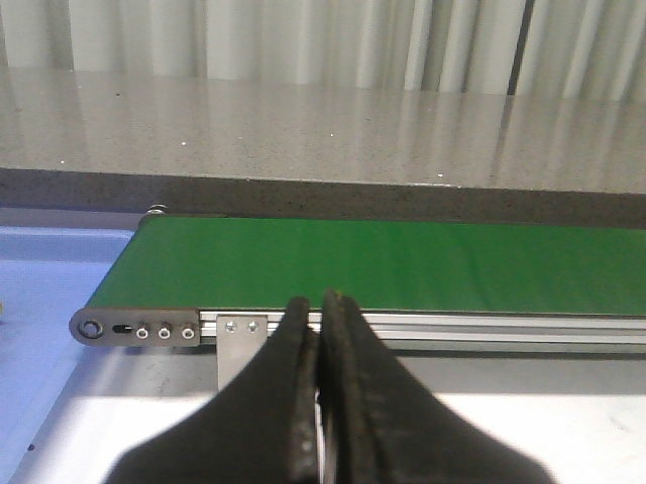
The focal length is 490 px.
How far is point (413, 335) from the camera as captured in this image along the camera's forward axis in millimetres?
345

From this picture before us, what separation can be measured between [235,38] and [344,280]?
2.689ft

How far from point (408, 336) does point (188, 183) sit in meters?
0.27

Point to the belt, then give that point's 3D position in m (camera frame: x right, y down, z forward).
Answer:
(404, 264), at (0.064, 0.036, 0.397)

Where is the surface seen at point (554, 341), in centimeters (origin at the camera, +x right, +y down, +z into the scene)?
(16.4, 8.7, 35.4)

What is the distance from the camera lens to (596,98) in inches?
45.60

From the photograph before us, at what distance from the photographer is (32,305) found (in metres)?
0.44

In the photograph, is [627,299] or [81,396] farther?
[627,299]

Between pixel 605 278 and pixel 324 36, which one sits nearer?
pixel 605 278

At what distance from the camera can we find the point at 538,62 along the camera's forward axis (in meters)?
1.12

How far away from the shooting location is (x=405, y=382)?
0.262ft

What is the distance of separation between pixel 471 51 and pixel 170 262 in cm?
95.6

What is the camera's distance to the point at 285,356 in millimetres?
90

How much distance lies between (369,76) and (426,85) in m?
0.14

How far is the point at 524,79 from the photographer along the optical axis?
1.13 m

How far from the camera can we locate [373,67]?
109.1 centimetres

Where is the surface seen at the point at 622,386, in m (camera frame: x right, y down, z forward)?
(0.231, 0.129, 0.386)

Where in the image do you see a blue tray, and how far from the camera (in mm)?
(45, 304), 438 mm

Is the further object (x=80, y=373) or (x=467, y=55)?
(x=467, y=55)
